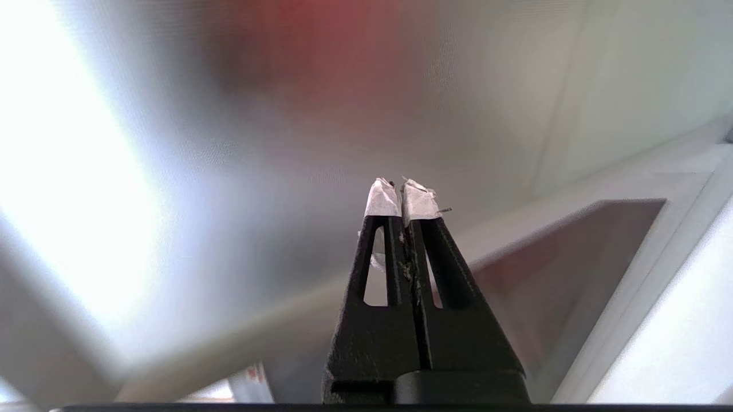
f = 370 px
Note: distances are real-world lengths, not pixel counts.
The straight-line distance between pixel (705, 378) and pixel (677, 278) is 129 millimetres.
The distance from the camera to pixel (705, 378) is 474 millimetres.
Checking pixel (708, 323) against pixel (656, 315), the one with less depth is pixel (708, 323).
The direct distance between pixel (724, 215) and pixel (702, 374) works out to 219 millimetres.
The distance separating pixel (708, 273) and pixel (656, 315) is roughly 115 millimetres.
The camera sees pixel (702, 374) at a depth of 478 millimetres.
